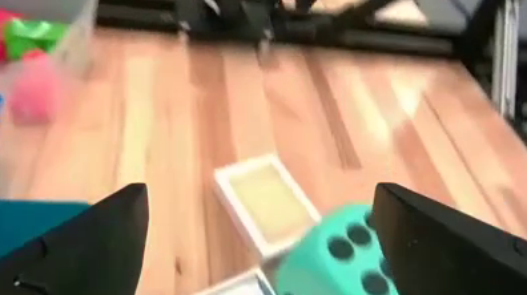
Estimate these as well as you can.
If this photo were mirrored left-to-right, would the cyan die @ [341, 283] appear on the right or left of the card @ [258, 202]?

Left

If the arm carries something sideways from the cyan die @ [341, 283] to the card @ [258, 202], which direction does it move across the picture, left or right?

Left

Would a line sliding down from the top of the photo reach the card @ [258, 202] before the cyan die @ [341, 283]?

Yes

